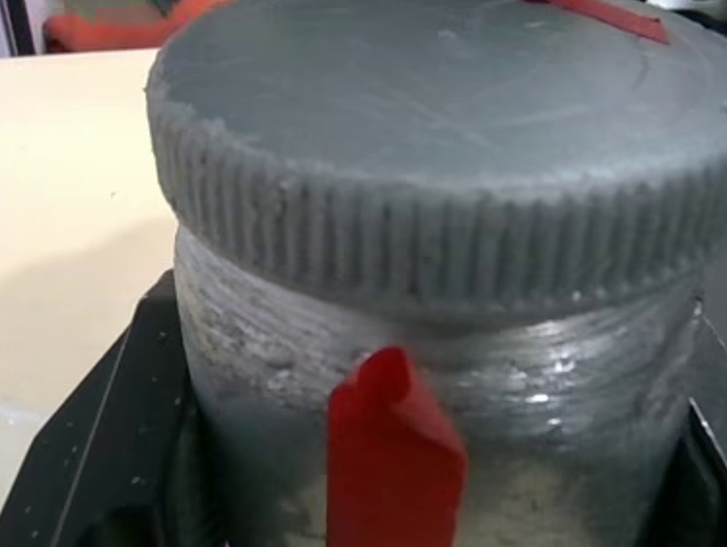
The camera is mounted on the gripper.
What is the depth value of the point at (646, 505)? 6.6 cm
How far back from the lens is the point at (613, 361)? 5.7 cm
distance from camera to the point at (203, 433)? 6.8 cm
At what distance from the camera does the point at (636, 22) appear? 6.9 cm
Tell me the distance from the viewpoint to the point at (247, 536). 7.0 cm
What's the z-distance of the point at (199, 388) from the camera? 6.6 cm
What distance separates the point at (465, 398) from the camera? 5.7 cm
